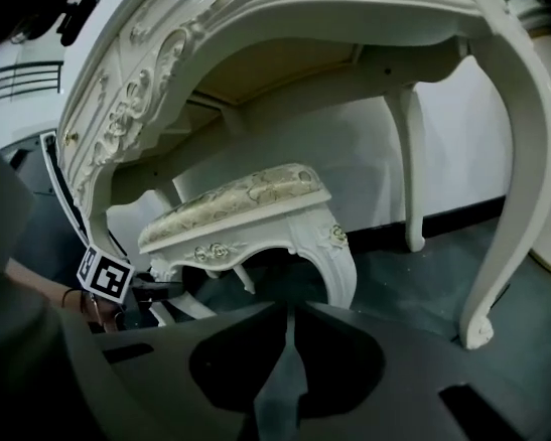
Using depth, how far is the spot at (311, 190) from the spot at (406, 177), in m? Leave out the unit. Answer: 0.450
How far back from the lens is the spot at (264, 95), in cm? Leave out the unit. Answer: 39.2
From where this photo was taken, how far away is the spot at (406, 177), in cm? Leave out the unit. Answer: 38.5
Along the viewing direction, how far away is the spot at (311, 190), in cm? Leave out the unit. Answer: 16.6
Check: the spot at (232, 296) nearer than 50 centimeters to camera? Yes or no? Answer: no
